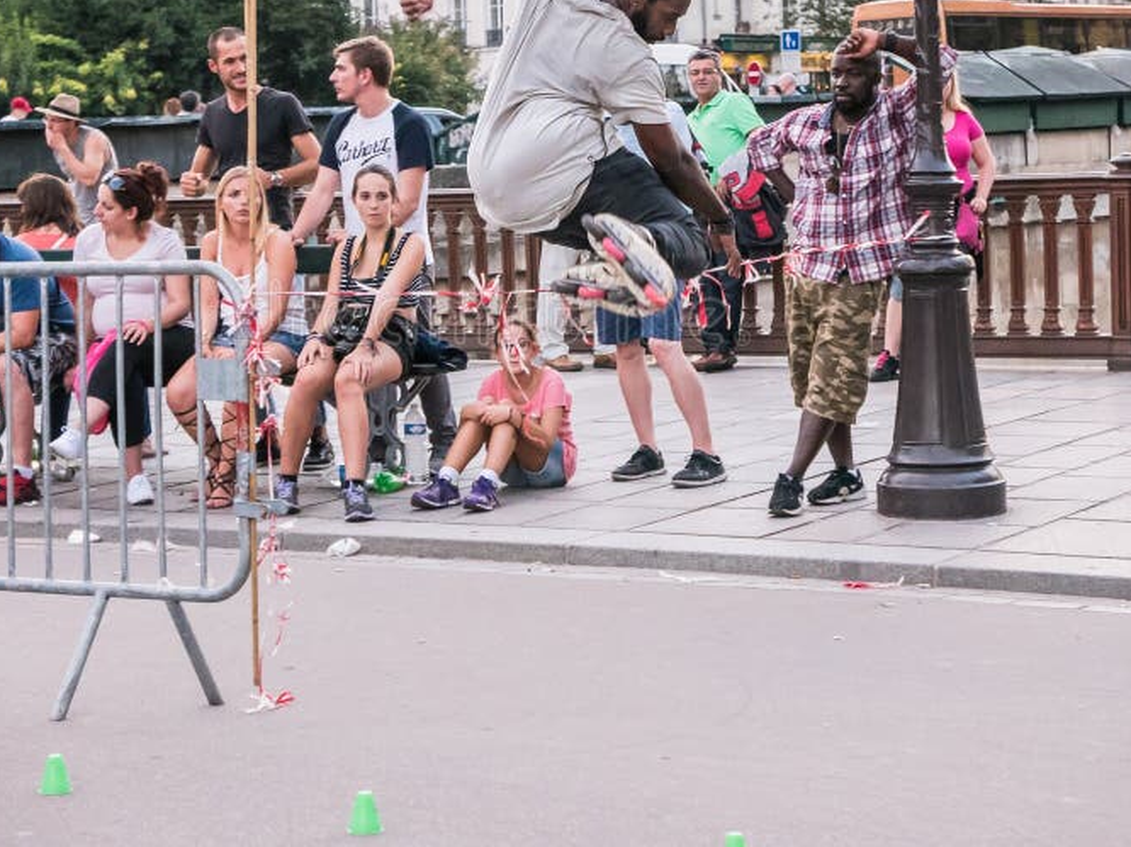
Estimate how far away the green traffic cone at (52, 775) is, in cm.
556.6
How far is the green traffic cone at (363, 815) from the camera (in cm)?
508.6
